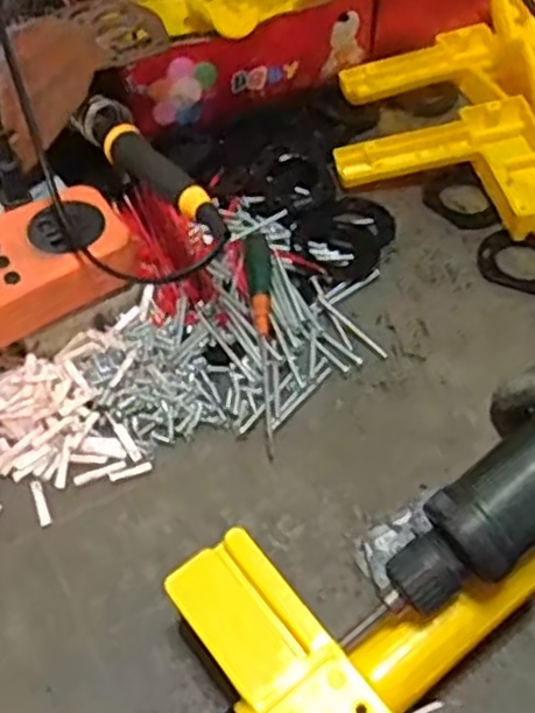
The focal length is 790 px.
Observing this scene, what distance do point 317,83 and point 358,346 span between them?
9.50 inches

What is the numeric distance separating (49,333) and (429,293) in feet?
0.77

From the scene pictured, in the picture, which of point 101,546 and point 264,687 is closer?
point 264,687

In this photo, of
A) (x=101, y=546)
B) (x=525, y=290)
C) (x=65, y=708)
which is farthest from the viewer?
(x=525, y=290)

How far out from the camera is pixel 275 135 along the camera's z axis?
1.845 ft

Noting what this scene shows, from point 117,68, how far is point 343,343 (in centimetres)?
22.9

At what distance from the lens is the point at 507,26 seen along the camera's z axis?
1.896 feet

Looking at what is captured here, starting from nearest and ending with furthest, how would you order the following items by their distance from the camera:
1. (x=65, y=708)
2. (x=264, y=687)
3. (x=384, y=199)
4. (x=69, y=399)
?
(x=264, y=687)
(x=65, y=708)
(x=69, y=399)
(x=384, y=199)

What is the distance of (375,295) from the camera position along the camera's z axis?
50.5cm

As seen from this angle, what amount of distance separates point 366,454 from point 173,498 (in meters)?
0.11

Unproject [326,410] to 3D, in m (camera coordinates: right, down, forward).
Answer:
(0.034, 0.031, 0.450)

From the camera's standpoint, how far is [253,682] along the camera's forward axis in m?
0.31

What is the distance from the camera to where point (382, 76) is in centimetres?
60.2

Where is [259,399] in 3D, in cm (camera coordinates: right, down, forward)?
(-0.4, 2.4, 45.0)

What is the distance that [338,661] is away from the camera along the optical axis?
0.31 metres

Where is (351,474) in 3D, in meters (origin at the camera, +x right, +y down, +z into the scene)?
(0.046, 0.064, 0.427)

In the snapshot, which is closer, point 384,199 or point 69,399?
point 69,399

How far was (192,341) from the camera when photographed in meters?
0.47

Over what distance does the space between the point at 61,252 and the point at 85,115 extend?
4.77 inches

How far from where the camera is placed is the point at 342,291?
0.50 m

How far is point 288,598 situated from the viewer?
0.33 m

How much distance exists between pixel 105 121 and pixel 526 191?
0.957 feet

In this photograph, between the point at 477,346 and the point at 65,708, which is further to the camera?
the point at 477,346
